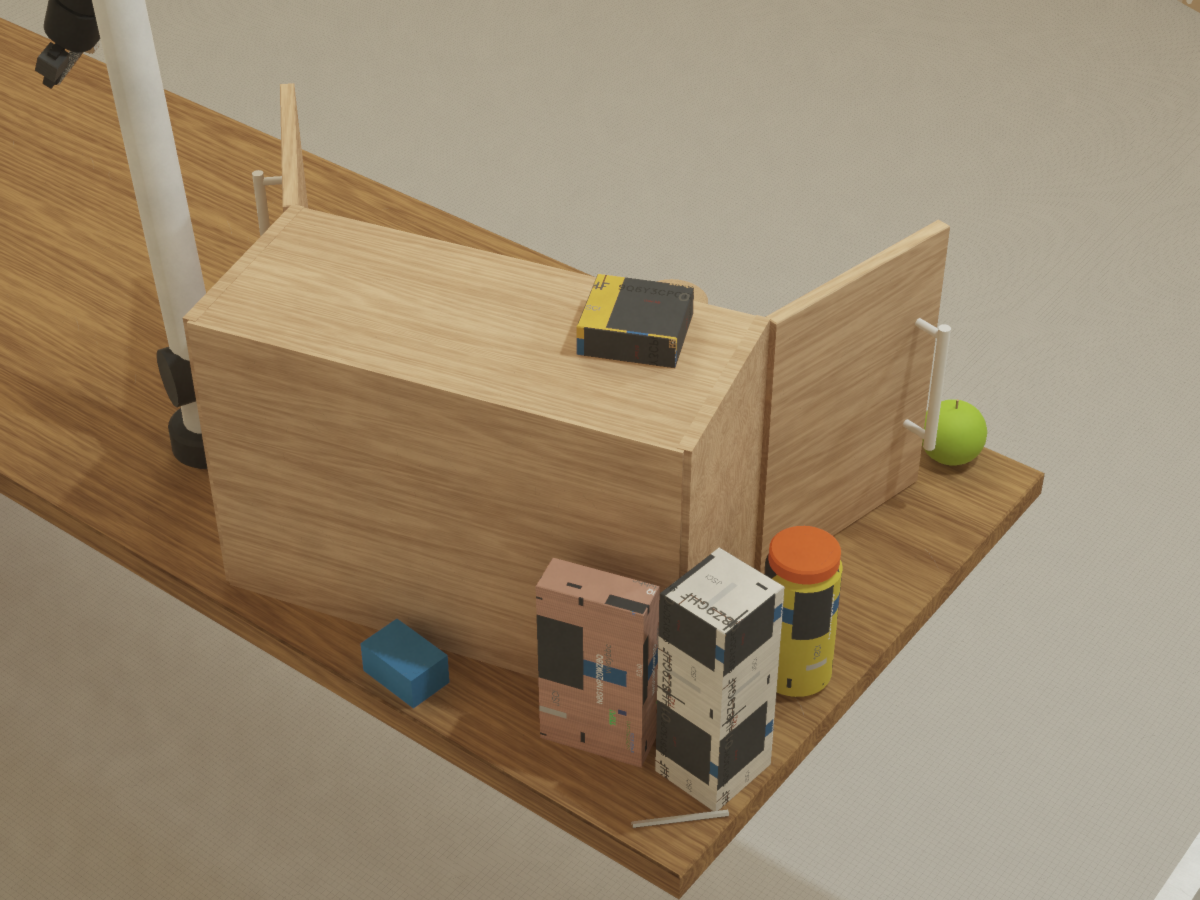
> What's the depth to the box seen at 635,320? In m, please. Round it.
1.6 m.
> How far does point 946,381 lie from the point of view of this shot? In m, please. Round it.
3.4 m.
> distance from camera to the block seen at 405,663? In m, please. Round it.
1.7 m.
